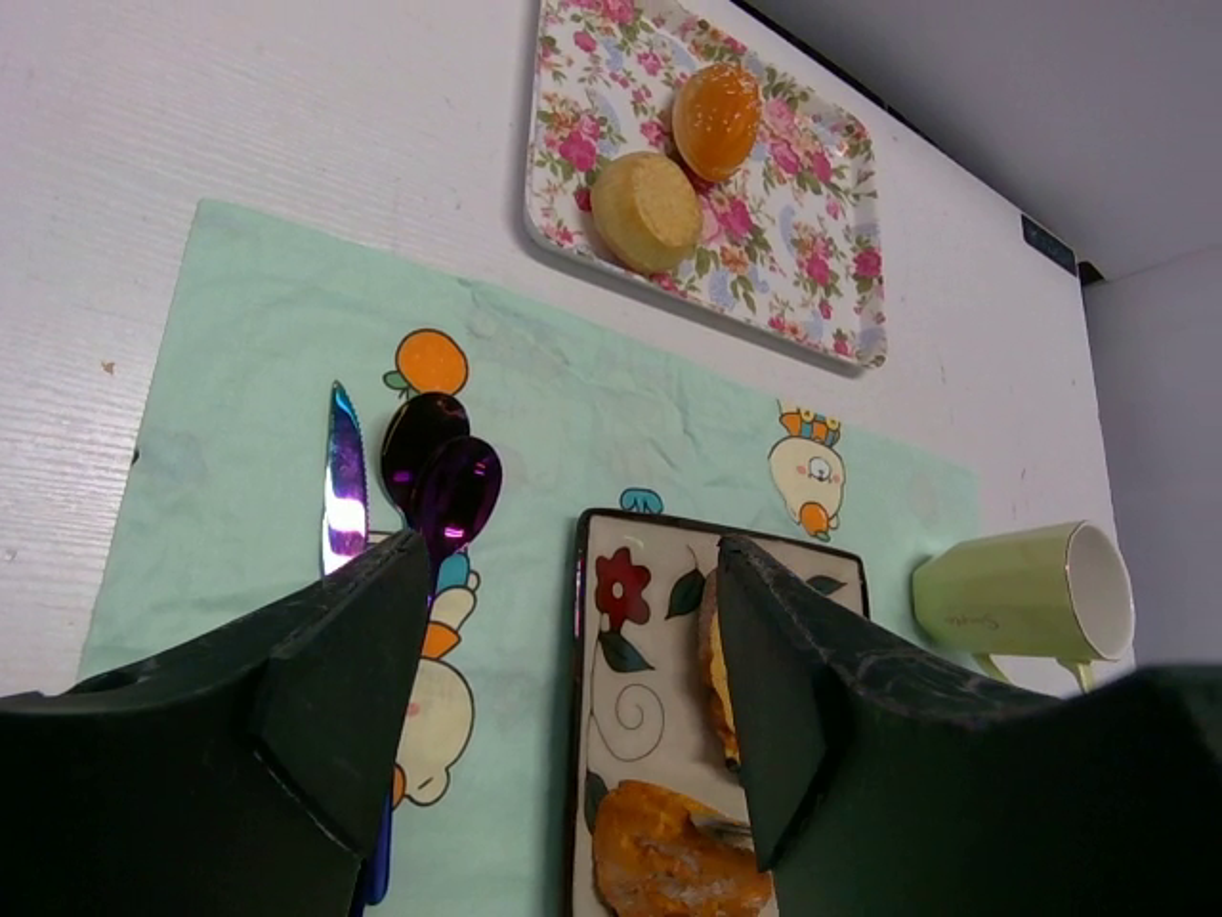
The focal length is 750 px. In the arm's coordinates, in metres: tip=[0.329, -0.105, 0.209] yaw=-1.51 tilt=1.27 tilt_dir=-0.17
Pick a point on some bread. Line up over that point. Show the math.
Bread: pixel (642, 199)
Spot straight below the gripper: (307, 626)
Error right in the picture ≈ 0.132 m
Error up in the picture ≈ 0.226 m
Picture right, in the arm's axes = (cos(yaw), sin(yaw)) = (cos(-1.51), sin(-1.51)) = (0.061, -0.998)
Picture up, in the arm's axes = (-sin(yaw), cos(yaw)) = (0.998, 0.061)
Move = error right × picture right + error up × picture up = 0.132 × (0.061, -0.998) + 0.226 × (0.998, 0.061) = (0.234, -0.118) m
Goal = tip + move = (0.329, -0.105) + (0.234, -0.118) = (0.563, -0.223) m
Length of the move = √(0.234² + (-0.118)²) = 0.262 m
Lined up before the move (within 0.02 m)? 0.262 ≥ 0.02, so no
